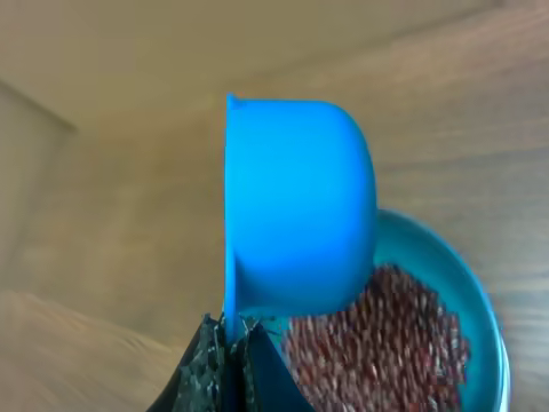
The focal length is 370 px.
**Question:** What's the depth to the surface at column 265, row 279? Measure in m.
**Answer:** 0.109 m

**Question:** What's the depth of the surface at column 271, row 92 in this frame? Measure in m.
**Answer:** 0.499 m

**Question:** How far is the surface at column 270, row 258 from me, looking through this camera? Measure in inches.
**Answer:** 4.2 in

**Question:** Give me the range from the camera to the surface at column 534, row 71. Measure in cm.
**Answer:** 32.8 cm

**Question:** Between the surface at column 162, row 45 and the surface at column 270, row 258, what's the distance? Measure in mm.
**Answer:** 486 mm

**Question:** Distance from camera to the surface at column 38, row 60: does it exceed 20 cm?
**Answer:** Yes

